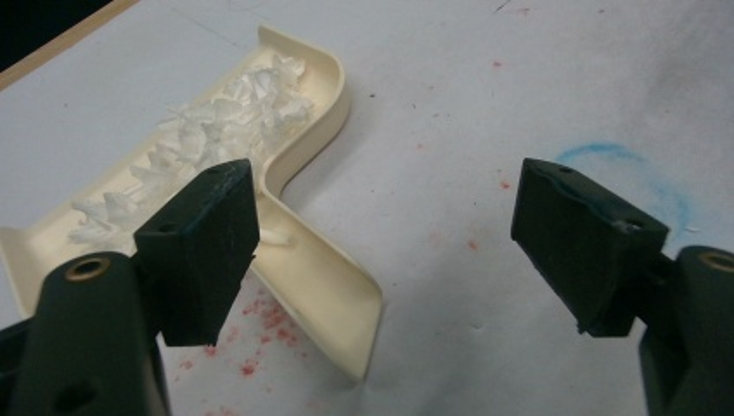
[request] depth check: the spot at (206, 91) beyond the white shreds @ (220, 130)? (yes/no)
[reply] yes
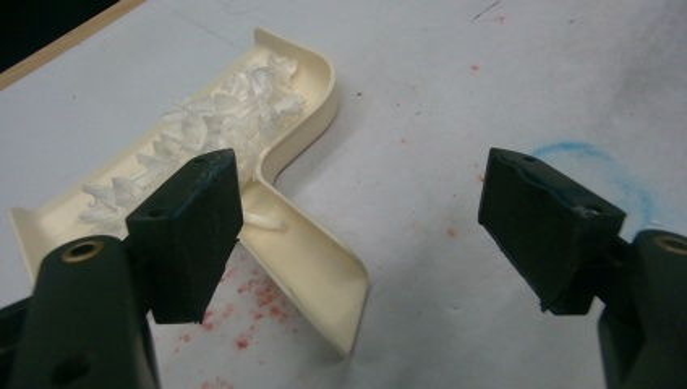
[request] depth check: the spot at (460, 64) beyond the dustpan @ (268, 138)? (yes/no)
[reply] yes
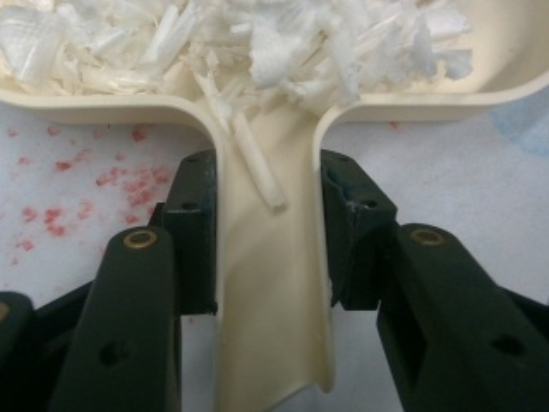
[request] depth check: the spot at (326, 236) beyond the spot at (476, 174)? (yes/no)
[reply] no
